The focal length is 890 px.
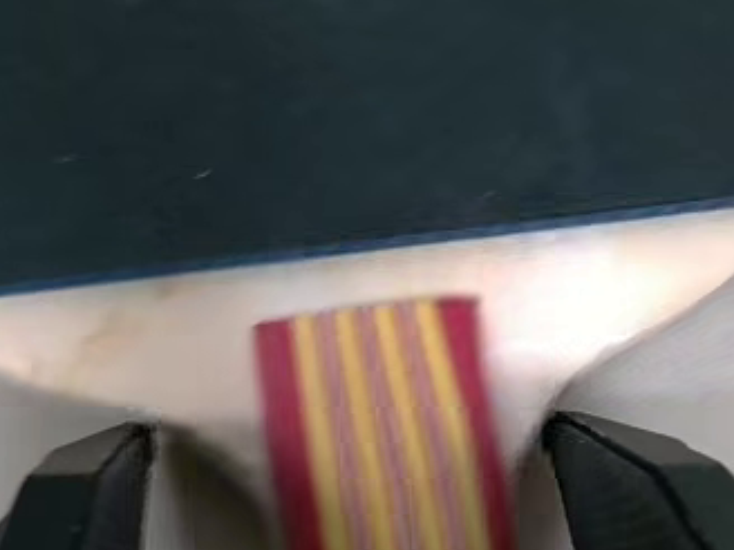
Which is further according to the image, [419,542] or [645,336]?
[645,336]

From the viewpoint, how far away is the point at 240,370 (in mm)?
97

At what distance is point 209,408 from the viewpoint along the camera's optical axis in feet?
0.312

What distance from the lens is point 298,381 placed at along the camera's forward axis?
0.095 meters

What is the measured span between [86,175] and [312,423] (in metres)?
0.039

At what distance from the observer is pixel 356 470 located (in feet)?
0.300

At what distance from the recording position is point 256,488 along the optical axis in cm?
9.4

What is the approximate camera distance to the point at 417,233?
10.5 cm

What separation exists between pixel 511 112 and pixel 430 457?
4.4 centimetres

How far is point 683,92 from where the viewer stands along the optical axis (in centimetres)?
12.0

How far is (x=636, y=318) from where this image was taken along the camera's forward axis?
111 millimetres

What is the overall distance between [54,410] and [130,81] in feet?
0.136

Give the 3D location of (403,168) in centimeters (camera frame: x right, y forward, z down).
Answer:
(0.4, 10.7, -1.2)

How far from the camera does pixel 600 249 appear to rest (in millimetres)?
110

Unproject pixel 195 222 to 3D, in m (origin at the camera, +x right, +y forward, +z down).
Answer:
(-0.020, 0.102, -0.006)

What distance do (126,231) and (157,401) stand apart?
0.020m

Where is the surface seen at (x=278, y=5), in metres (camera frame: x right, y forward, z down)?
(-0.011, 0.110, -0.032)

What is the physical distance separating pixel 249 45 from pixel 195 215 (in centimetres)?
2.2
